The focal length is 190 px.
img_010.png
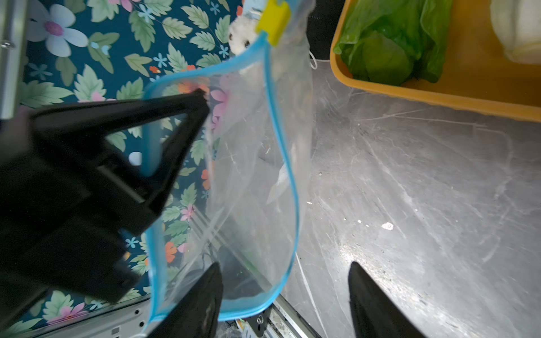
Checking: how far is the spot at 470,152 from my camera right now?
Roughly 19.5 cm from the viewpoint.
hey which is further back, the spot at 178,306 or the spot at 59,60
Probably the spot at 59,60.
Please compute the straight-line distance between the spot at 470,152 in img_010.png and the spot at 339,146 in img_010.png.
Roughly 14.5 cm in a straight line.
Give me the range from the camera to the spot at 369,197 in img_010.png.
Close to 25.9 cm.
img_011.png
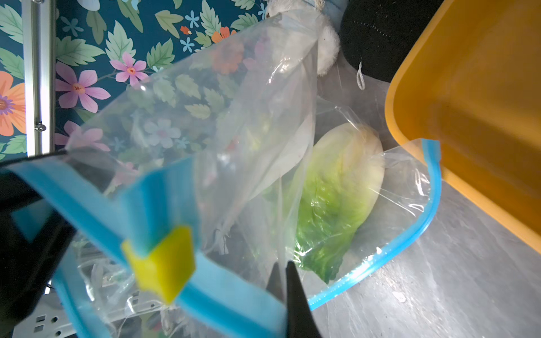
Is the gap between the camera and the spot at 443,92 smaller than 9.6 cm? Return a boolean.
False
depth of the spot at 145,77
Estimated at 44.2 cm.
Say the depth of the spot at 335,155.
Around 21.3 cm.
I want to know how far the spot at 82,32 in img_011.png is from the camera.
35.9 cm, roughly.
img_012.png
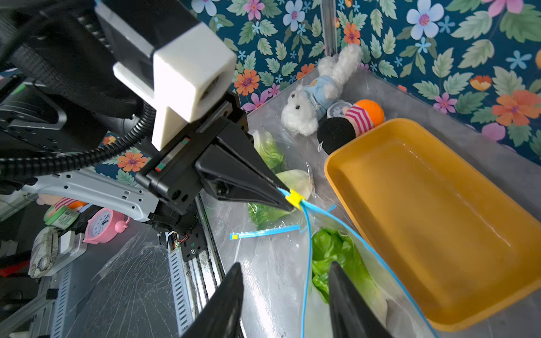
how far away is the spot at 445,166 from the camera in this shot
I'd say 41.1 cm.
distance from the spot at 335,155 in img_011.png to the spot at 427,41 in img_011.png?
The distance is about 12.0 cm.
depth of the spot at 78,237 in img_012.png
Depth: 66.9 cm.
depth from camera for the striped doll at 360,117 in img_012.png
Approximately 47.9 cm.
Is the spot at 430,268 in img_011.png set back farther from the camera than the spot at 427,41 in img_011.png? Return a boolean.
True
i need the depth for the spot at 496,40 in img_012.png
Close to 35.3 cm.
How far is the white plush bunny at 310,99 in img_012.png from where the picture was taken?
Around 56.5 cm.
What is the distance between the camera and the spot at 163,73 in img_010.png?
Close to 49.9 cm.
